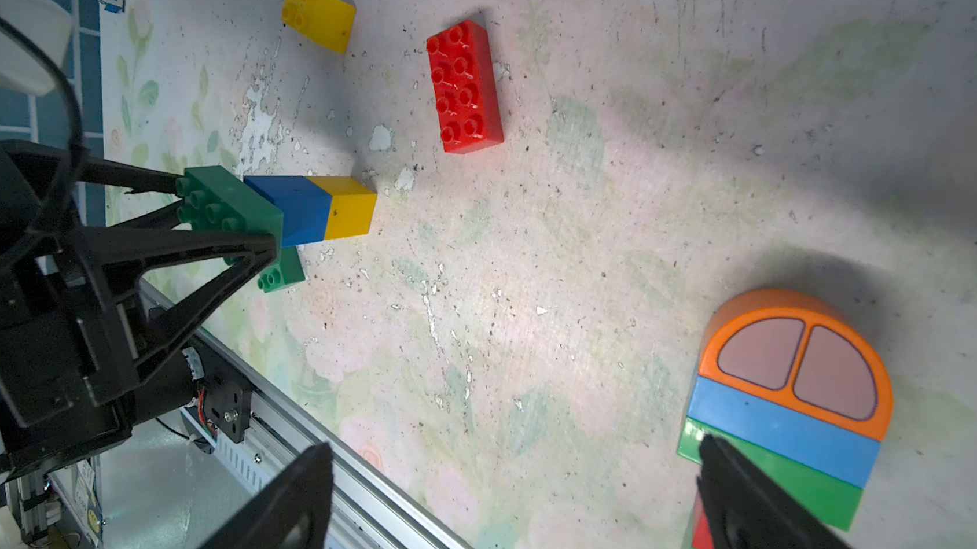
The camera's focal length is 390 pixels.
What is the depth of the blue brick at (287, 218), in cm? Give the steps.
True span ≈ 4.2 cm
Edges: (287, 176), (287, 246)
Span in pixels = 246 - 176 = 70 px
Depth = focal length · true span / span in pixels = 390 · 4.2 / 70 = 23.4 cm
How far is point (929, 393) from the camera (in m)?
0.159
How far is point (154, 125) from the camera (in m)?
0.448
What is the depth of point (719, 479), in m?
0.082
